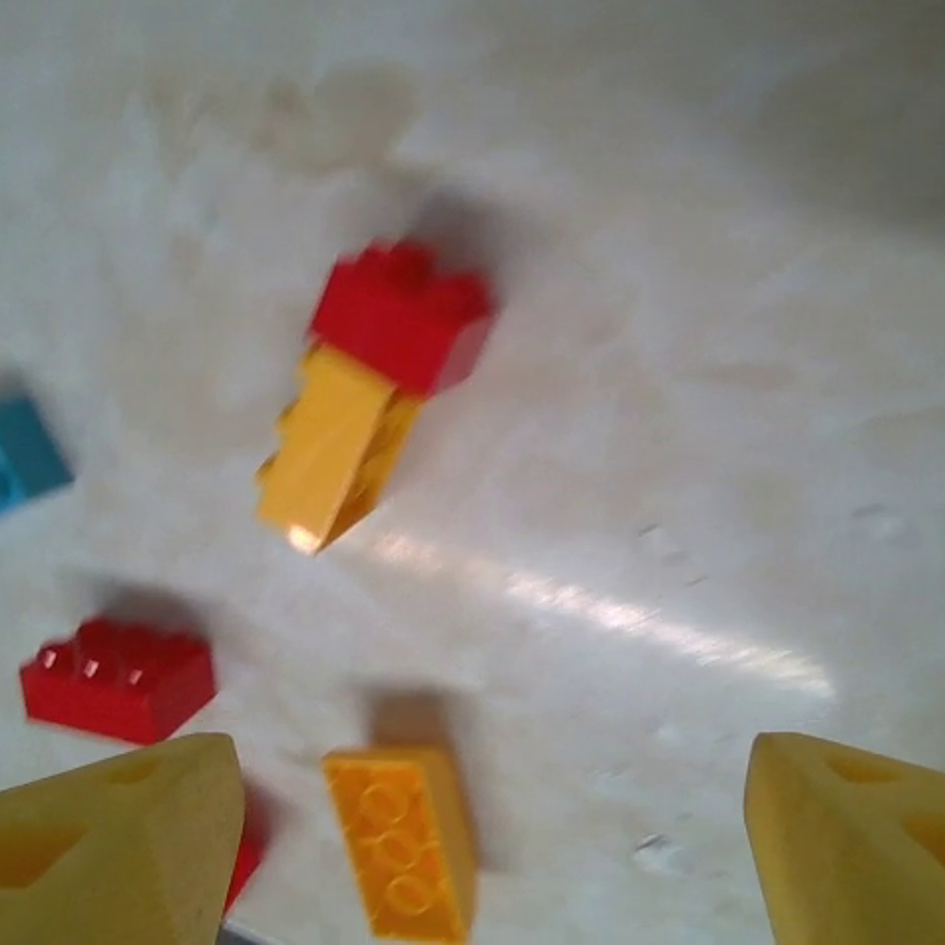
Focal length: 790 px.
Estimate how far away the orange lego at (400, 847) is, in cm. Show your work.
Real span ≈ 3.7 cm
Edge pixels: (350, 861), (471, 829)
Span in the image = sqrt((471 - 350)^2 + (861 - 829)^2) = 125 px
Depth = focal length * real span / span in the image = 790 * 3.7 / 125 = 23.4 cm
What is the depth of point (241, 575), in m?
0.241
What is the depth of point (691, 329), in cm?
18.0
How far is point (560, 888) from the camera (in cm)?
24.0
